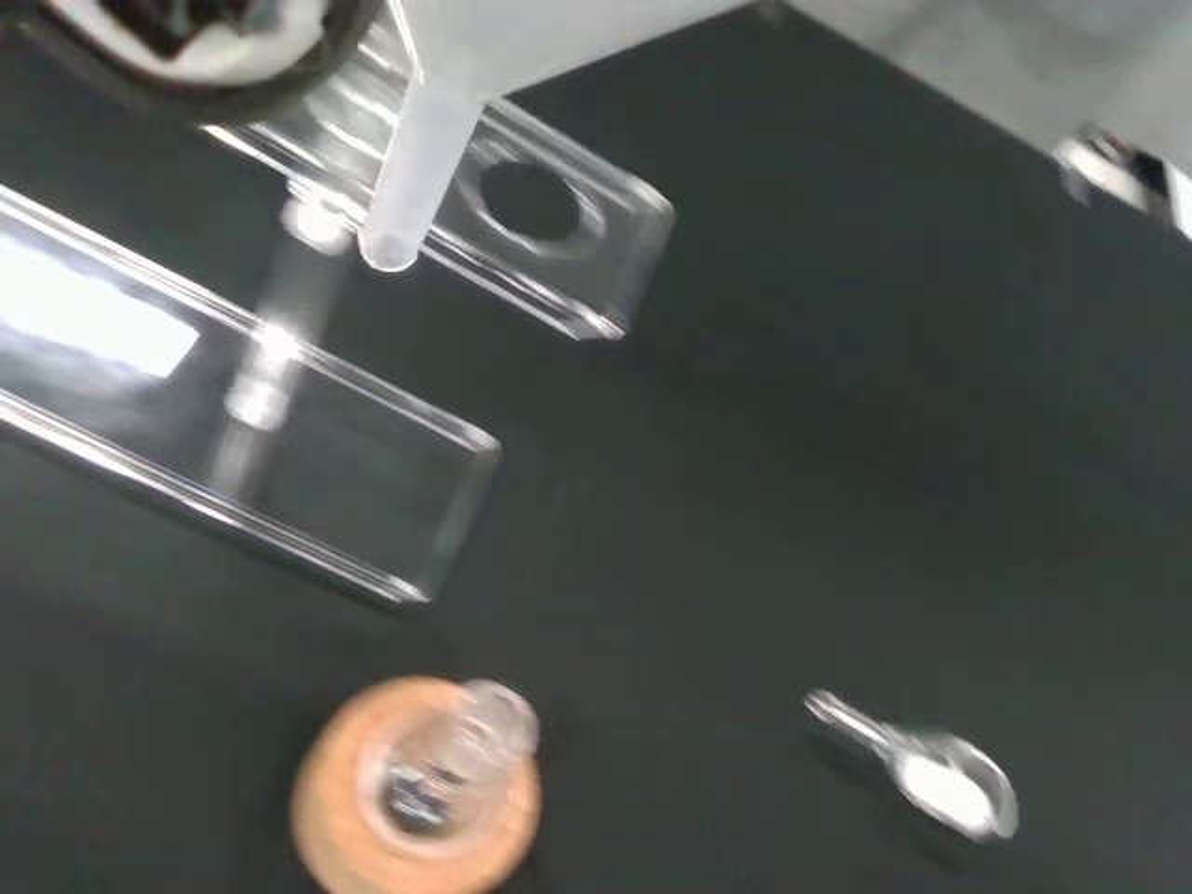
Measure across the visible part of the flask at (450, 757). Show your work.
Actual size ~ 4.2 cm
Edges: (406, 732), (506, 790)
Size in the image = sqrt((506 - 406)**2 + (790 - 732)**2) = 116 px
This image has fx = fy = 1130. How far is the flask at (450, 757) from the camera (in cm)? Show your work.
Distance from the camera = focal length * actual size / size in the image = 1130 * 4.2 / 116 = 40.9 cm
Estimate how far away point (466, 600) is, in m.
0.481
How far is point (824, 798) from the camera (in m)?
0.503
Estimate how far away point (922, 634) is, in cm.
58.4
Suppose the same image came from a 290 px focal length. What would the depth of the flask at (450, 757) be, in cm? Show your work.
Distance from the camera = focal length * actual size / size in the image = 290 * 4.2 / 116 = 10.5 cm
